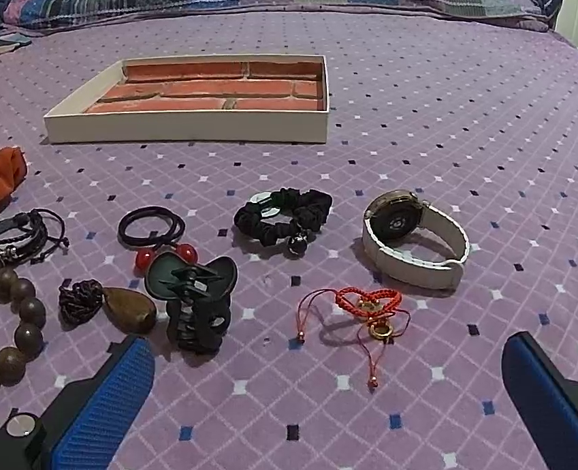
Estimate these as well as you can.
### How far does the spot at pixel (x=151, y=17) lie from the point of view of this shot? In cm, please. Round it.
112 cm

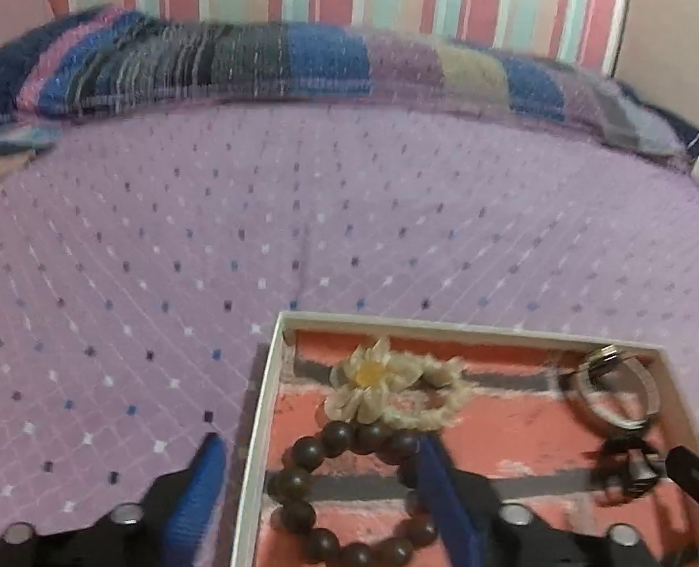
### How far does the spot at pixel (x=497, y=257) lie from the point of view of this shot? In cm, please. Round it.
38 cm

